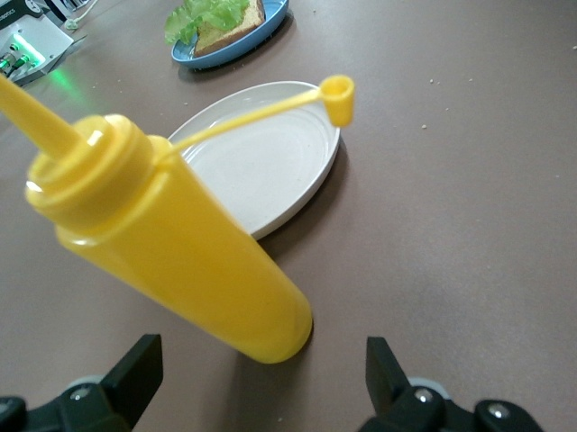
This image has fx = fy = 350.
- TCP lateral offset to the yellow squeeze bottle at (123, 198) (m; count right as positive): -0.036
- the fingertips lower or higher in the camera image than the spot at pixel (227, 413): higher
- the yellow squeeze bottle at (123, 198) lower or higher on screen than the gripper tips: higher
